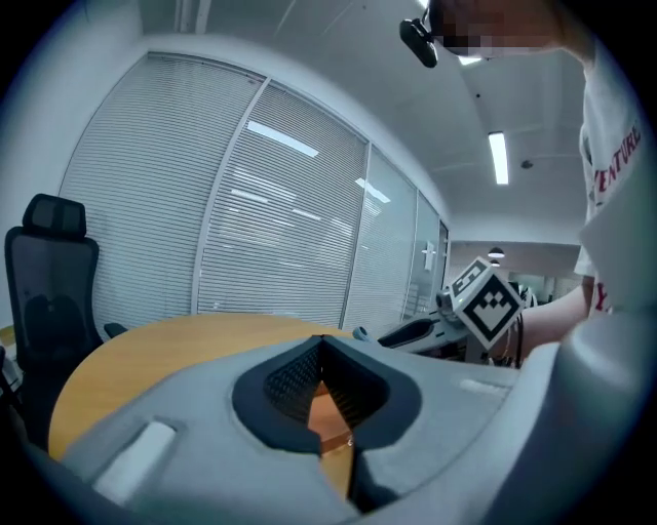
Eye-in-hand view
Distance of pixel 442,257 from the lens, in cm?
319.6 centimetres.

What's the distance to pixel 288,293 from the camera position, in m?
1.010 metres.

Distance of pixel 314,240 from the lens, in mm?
1096 millimetres.

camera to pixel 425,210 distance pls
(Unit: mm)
2243 millimetres.

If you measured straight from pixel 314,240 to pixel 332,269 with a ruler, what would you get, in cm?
27.1 centimetres.

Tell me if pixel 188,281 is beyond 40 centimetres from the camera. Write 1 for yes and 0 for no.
1

